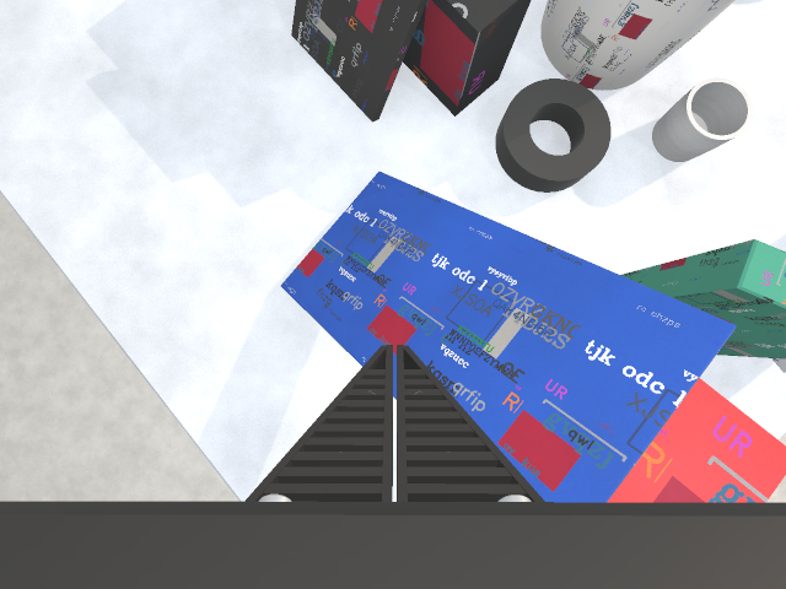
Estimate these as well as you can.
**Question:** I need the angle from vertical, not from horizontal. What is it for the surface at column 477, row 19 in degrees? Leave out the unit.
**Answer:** 89

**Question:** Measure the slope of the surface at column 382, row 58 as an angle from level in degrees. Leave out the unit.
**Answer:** 63

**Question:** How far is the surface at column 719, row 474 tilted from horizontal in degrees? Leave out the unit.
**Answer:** 0

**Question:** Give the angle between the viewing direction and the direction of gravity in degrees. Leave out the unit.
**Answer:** 6

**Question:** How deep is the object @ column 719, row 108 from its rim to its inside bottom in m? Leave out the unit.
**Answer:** 0.03

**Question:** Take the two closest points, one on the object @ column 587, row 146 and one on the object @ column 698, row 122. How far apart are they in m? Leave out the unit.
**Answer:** 0.03

